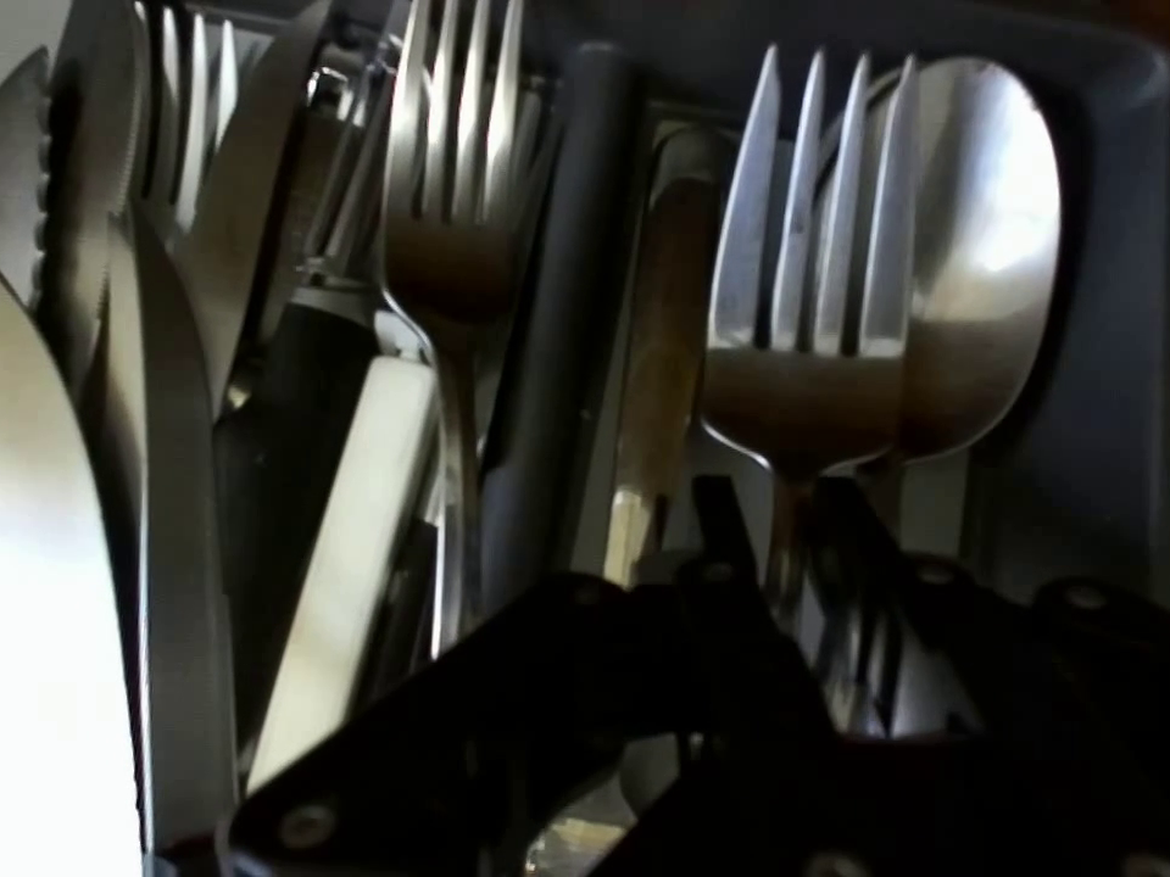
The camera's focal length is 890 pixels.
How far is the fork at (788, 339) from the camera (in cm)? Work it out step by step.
Real size: about 3.9 cm
Edge pixels: (708, 332), (903, 350)
Size in the image = sqrt((903 - 708)^2 + (350 - 332)^2) = 196 px
Depth = focal length * real size / size in the image = 890 * 3.9 / 196 = 17.7 cm
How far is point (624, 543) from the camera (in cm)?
18.6
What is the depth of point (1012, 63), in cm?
17.6
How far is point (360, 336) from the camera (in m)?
0.181
